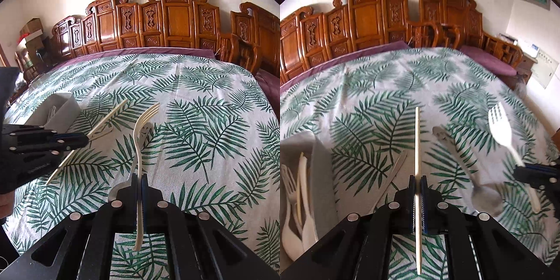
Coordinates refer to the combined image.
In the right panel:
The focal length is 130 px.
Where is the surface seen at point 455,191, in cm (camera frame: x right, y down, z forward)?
(4.7, 6.6, 15.8)

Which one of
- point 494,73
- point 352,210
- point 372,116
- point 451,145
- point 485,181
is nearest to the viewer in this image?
point 352,210

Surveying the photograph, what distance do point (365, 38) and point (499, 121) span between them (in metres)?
1.133

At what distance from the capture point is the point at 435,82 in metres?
0.301

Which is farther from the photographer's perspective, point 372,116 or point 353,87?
point 353,87

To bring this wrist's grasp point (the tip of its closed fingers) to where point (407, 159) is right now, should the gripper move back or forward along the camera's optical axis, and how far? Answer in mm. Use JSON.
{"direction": "forward", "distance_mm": 51}

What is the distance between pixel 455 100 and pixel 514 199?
0.218 meters

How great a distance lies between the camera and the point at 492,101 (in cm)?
28.1

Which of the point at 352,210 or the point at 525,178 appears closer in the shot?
the point at 525,178

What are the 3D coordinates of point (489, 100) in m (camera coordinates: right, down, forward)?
(0.170, -0.100, 0.283)

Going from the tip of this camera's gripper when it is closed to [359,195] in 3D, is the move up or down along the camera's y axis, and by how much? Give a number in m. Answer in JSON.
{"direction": "down", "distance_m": 0.028}

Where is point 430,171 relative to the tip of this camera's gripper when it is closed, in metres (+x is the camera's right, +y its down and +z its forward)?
(0.017, 0.000, 0.043)

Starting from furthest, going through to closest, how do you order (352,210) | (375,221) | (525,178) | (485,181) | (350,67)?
(350,67), (485,181), (352,210), (525,178), (375,221)

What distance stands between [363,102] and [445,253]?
0.287 meters

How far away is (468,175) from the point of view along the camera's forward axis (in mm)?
171

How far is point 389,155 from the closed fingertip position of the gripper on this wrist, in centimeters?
6.9

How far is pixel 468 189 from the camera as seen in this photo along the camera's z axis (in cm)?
15.9

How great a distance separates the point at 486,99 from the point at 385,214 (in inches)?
12.40

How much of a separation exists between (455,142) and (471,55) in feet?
2.774

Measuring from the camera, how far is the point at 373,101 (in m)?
0.247

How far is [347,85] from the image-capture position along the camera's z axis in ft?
0.928

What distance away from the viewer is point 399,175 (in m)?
0.165

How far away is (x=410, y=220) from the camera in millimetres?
68

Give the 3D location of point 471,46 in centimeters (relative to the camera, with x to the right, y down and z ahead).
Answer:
(50.7, -92.4, 99.6)

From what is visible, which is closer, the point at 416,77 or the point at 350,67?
the point at 416,77

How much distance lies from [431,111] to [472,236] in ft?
0.681

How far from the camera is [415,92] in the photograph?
0.269 m
